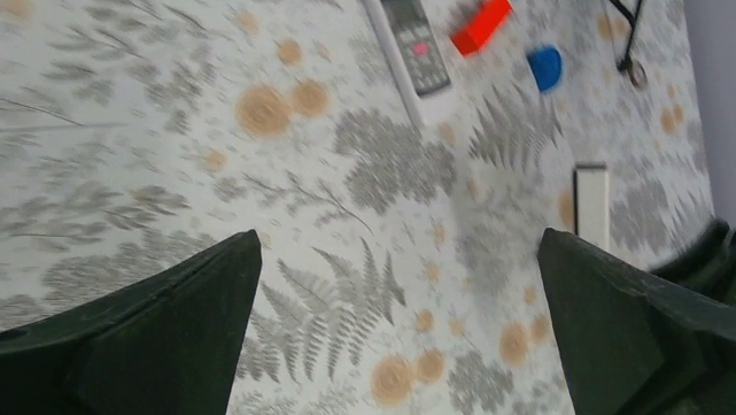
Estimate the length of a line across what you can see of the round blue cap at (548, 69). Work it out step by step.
Actual size ≈ 4.5 cm
Opposite edges: (539, 48), (555, 85)
Apparent size = √((555 − 539)² + (85 − 48)²) = 40 px
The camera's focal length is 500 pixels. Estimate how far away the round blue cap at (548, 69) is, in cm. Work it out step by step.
Distance = focal length × actual size / apparent size = 500 × 4.5 / 40 = 56.2 cm
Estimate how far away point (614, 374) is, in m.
0.10
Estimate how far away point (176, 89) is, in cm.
33.4
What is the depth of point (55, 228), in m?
0.29
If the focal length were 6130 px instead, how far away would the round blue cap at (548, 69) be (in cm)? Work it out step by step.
Distance = focal length × actual size / apparent size = 6130 × 4.5 / 40 = 689.6 cm
